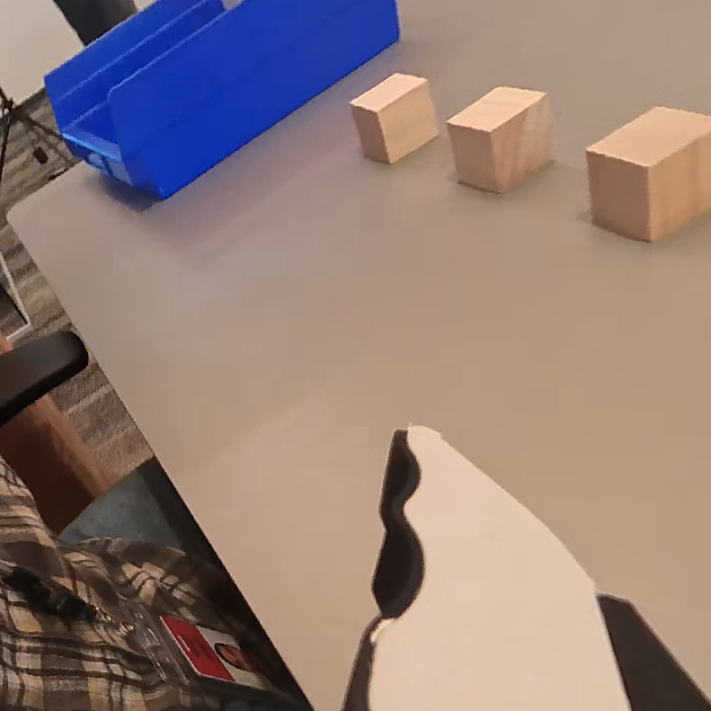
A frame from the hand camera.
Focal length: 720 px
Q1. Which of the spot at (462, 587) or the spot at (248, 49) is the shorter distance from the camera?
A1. The spot at (462, 587)

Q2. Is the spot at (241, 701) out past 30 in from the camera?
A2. No

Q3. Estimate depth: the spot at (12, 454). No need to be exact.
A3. Approximately 36 in

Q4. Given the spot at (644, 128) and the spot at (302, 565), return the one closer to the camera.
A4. The spot at (302, 565)

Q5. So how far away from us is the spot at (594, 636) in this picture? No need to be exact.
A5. Approximately 3 in

